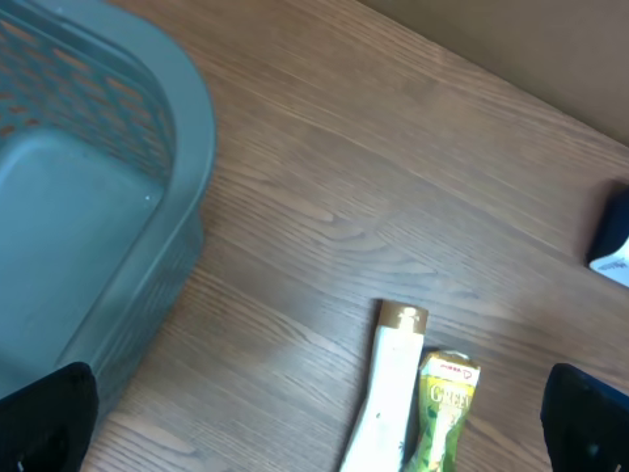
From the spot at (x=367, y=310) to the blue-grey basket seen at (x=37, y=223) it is 14.2 in.
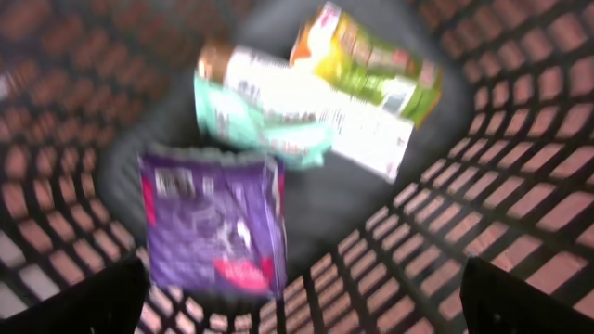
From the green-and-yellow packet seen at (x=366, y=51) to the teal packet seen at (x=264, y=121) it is 4.3 in.
